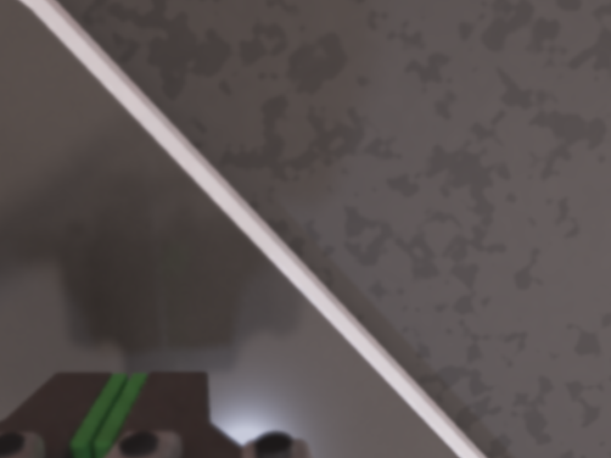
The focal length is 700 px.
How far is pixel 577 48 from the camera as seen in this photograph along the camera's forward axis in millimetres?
117

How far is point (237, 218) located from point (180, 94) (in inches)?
0.91

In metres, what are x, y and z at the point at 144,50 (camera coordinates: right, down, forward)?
(-0.026, -0.029, 0.116)

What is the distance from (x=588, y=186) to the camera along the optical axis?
125 mm

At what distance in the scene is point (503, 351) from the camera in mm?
135

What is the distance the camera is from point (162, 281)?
0.119 m

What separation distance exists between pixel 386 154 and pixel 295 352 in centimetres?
3.8

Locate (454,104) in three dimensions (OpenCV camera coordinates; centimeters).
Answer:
(2.6, -2.2, 12.0)

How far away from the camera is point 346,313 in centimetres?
12.7

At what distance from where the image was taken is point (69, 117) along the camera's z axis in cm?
11.1

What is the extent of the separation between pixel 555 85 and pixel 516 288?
0.038 meters

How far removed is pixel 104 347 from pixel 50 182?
0.030 meters

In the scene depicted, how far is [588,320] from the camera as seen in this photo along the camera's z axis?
0.133m

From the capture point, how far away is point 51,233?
11.6 cm
